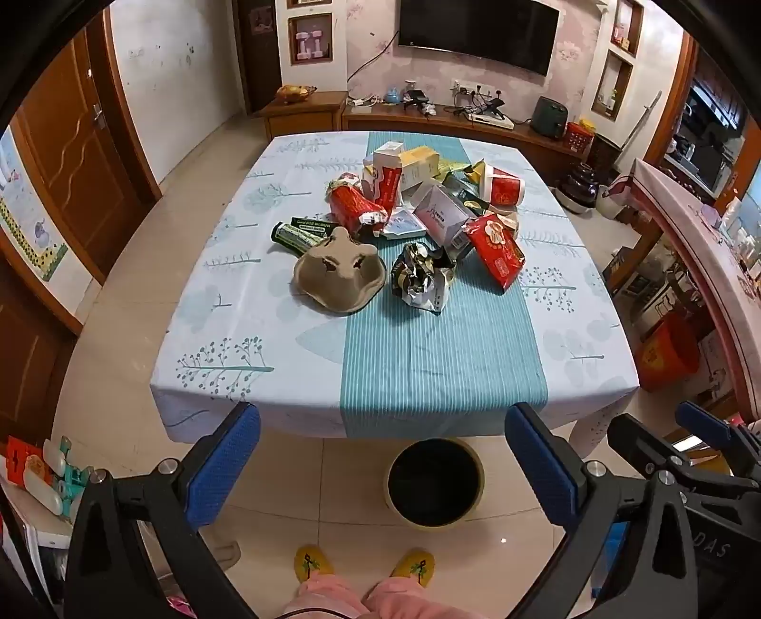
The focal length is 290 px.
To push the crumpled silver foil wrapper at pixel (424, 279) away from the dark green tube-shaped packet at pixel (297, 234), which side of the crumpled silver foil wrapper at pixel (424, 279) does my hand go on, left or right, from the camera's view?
Left
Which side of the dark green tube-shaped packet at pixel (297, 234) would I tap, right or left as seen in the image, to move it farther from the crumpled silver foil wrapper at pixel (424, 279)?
Right
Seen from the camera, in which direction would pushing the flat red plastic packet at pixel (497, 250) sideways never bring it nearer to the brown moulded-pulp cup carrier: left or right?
Right
